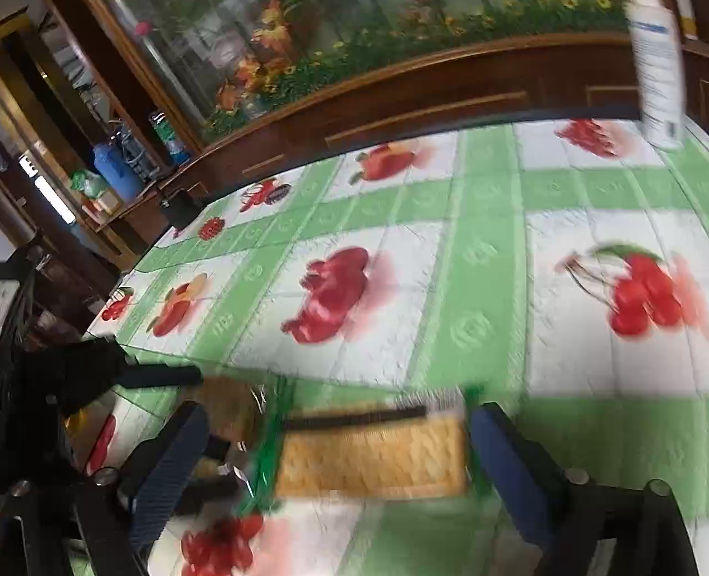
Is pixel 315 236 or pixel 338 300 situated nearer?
pixel 338 300

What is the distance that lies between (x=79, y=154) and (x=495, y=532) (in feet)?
7.962

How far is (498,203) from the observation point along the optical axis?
233mm

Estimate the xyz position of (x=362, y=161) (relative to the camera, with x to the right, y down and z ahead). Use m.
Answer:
(0.010, -0.144, 0.372)

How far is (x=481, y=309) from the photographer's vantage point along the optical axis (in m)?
0.179

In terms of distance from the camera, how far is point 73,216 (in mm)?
1706

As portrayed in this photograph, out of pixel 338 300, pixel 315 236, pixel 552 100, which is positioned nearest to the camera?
pixel 338 300

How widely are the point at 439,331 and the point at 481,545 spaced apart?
0.113 meters

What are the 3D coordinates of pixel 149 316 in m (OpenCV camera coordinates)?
(-0.244, 0.031, 0.357)

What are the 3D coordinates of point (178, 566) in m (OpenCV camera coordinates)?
(-0.101, 0.161, 0.129)

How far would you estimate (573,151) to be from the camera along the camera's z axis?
0.781 feet

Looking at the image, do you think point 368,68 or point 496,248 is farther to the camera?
point 368,68

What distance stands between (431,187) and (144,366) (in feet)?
0.849

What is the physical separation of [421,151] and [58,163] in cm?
218.3

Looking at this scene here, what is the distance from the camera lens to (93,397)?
0.497 ft

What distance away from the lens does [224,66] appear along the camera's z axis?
994 millimetres

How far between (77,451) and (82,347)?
0.503 ft

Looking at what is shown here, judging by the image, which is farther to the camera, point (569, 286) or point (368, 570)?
point (569, 286)

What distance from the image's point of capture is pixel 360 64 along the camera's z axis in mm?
915

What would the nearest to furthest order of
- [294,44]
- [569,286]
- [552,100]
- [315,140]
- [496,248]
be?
[569,286] → [496,248] → [552,100] → [294,44] → [315,140]

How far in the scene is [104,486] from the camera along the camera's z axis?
2.17 inches

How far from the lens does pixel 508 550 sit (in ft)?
0.306

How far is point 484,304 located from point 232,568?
0.649 feet
